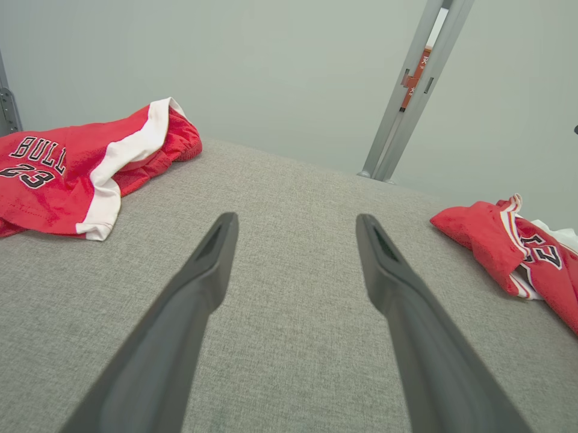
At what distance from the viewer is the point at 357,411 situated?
0.183m

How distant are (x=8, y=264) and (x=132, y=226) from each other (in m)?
0.089

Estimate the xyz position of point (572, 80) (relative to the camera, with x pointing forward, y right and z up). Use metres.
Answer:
(0.598, 0.609, 0.293)

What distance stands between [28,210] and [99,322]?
0.123 m

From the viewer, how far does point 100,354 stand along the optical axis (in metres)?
0.178

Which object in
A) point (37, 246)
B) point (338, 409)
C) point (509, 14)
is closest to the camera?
point (338, 409)

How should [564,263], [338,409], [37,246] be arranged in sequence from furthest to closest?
[564,263]
[37,246]
[338,409]

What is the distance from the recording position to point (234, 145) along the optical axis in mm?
459

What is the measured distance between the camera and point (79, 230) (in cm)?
23.3

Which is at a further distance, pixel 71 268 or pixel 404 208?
pixel 404 208

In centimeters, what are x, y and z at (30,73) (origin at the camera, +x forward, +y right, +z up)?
(72.2, -67.2, 37.2)

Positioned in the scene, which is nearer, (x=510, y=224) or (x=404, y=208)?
(x=510, y=224)

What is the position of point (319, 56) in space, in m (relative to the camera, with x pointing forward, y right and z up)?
(0.641, 0.068, 0.358)

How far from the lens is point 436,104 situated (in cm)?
66.4

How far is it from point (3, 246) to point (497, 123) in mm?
871

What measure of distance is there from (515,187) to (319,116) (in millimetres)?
540

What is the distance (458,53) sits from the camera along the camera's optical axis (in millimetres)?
600

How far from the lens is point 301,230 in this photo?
0.302 metres

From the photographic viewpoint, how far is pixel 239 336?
203mm

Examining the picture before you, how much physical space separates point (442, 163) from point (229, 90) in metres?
0.563

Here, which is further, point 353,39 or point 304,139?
point 304,139

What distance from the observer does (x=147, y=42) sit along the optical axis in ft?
2.159

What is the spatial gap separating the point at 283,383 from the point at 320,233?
5.97 inches
